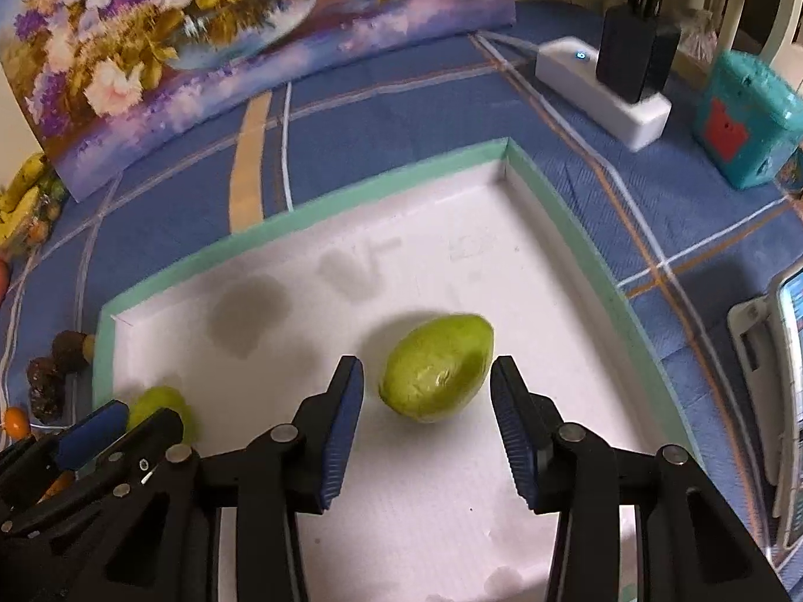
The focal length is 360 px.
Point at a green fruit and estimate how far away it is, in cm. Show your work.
Position in the image: (440, 363)
Opposite edges: (415, 420), (457, 315)
Apparent size = √((457 - 415)² + (420 - 315)²) = 113 px
Physical size ≈ 4.4 cm
Depth = focal length × physical size / apparent size = 360 × 4.4 / 113 = 14.0 cm
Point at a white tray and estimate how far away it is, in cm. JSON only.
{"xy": [430, 536], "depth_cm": 12.5}
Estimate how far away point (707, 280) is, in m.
0.162
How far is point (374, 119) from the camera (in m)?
0.252
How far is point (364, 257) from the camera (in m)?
0.197
